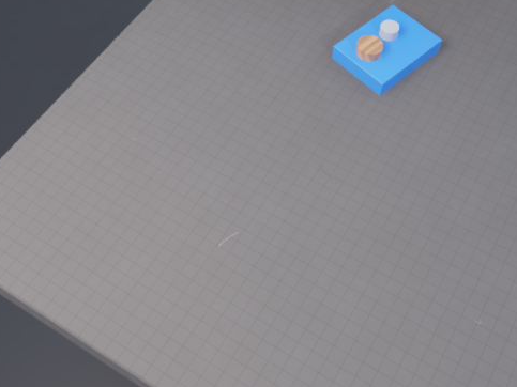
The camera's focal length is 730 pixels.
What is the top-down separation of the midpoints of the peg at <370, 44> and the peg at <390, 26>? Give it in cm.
3.1
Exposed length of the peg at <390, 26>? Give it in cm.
1.1
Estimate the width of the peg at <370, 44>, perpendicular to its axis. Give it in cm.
2.5
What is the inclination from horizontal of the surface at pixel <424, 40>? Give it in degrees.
0
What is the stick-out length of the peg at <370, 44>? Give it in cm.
1.0
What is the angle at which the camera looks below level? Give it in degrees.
59
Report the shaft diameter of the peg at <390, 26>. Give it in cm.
1.8
